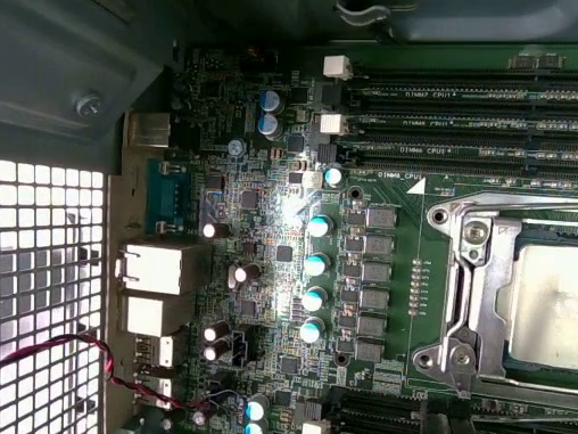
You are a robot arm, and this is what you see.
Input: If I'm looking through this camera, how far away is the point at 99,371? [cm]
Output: 16.5 centimeters
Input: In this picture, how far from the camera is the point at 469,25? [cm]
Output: 15.8 centimeters
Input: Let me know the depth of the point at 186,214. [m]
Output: 0.195 meters
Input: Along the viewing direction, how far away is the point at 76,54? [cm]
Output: 11.4 centimeters
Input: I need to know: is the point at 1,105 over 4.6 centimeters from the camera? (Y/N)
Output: Y
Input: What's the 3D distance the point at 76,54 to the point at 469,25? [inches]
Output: 5.0 inches
